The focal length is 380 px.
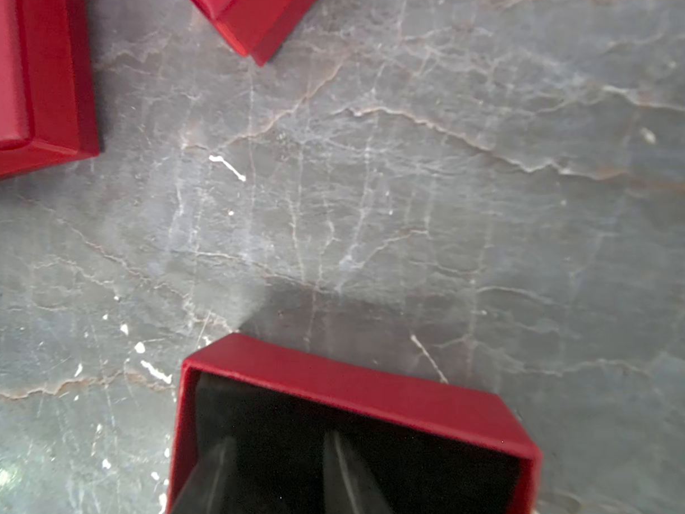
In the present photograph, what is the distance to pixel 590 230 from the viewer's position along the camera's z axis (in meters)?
0.110

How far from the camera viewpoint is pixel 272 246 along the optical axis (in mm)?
122

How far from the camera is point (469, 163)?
0.113 meters

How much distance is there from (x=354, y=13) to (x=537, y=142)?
63 millimetres

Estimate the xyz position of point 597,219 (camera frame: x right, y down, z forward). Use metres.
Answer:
(0.064, -0.010, 0.110)

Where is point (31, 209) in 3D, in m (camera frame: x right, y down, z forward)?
(-0.128, -0.018, 0.135)

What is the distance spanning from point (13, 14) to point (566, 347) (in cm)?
18.0

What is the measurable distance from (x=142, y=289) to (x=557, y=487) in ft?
0.452

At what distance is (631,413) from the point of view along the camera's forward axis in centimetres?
11.1

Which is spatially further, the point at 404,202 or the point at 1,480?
the point at 1,480

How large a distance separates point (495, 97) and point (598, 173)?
3.2 centimetres

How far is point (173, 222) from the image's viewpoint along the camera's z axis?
0.414 feet

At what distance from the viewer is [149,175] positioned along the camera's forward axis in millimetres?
127

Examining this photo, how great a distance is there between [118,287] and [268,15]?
102mm

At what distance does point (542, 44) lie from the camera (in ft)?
0.359

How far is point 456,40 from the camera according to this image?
112 millimetres

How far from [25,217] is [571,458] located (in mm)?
201

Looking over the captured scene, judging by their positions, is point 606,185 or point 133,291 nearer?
point 606,185

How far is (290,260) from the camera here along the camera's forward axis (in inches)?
4.77

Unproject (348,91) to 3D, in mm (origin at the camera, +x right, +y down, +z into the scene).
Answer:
(1, -48, 116)

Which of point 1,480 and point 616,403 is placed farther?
point 1,480
